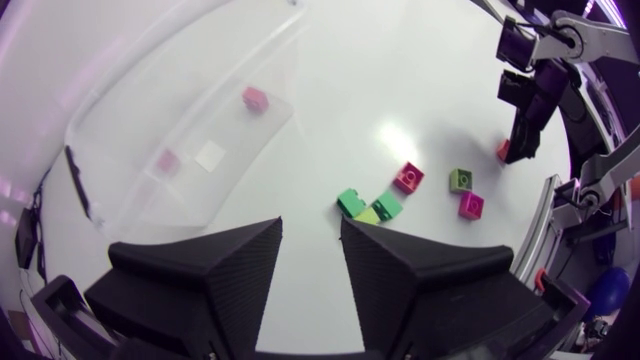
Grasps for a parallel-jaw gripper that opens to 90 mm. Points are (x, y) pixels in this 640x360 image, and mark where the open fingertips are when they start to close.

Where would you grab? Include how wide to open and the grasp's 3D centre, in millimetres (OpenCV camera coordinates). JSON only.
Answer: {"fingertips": [[390, 167], [420, 191]], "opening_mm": 54, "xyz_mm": [132, 23, 293]}

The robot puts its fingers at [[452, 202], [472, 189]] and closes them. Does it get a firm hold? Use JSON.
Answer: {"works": true}

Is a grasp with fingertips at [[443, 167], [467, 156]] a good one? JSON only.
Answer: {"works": false, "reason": "slips"}

